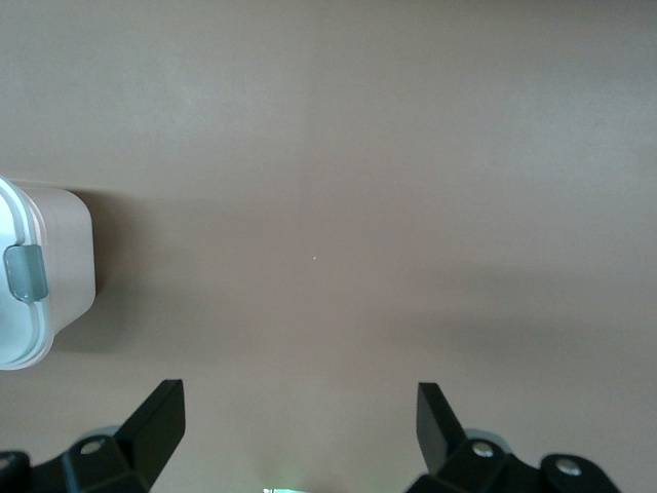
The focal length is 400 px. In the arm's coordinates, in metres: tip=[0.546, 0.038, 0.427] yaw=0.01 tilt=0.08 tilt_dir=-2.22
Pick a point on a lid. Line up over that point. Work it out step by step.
Lid: pixel (26, 338)
Going straight down, the gripper lands at: (334, 237)
Offset right in the picture: about -0.348 m
Offset up in the picture: about -0.090 m
Picture right, in the arm's axes = (cos(yaw), sin(yaw)) = (cos(0.01), sin(0.01)) = (1.000, 0.010)
Picture up, in the arm's axes = (-sin(yaw), cos(yaw)) = (-0.010, 1.000)
Move = offset right * picture right + offset up * picture up = -0.348 * (1.000, 0.010) + (-0.090) * (-0.010, 1.000) = (-0.347, -0.093) m
Target = tip + move = (0.546, 0.038) + (-0.347, -0.093) = (0.199, -0.055) m
Distance to move = sqrt((-0.347)^2 + (-0.093)^2) = 0.359 m
Already lined up (within 0.02 m)? 0.359 >= 0.02, so no
